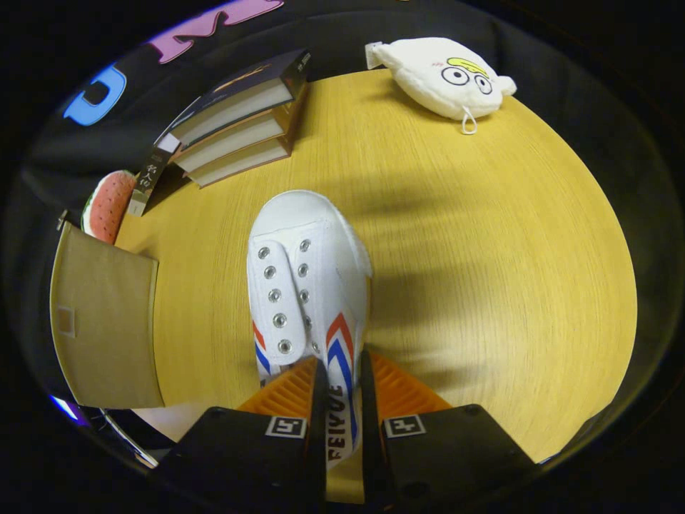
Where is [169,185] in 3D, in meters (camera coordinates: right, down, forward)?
(-0.354, -0.171, 0.362)

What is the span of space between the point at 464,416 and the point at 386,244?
0.531 feet

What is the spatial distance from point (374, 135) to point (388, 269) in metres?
0.196

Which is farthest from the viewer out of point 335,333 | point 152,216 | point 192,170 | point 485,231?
point 152,216

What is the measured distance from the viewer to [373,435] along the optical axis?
0.060m

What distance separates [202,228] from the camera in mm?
274

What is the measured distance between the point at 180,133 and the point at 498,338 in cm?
41.3

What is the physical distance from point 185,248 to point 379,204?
26.2 cm

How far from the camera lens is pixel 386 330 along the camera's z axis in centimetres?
17.2

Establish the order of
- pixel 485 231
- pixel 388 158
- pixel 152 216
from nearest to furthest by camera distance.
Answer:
1. pixel 485 231
2. pixel 388 158
3. pixel 152 216

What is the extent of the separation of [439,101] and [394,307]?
267mm

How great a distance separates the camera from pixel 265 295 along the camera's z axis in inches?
5.16

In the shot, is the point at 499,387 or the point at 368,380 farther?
the point at 499,387

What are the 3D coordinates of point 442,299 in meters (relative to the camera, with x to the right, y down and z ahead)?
(0.078, 0.038, 0.170)

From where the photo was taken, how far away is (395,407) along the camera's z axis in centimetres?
7.5

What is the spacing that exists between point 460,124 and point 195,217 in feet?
1.294

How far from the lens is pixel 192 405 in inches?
7.39

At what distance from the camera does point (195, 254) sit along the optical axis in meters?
0.260

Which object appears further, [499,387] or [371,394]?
[499,387]

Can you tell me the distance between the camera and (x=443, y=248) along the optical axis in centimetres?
18.4

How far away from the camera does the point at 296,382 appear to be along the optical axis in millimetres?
102

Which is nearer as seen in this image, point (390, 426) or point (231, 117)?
point (390, 426)

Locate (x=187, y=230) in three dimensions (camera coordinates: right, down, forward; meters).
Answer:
(-0.225, -0.047, 0.284)
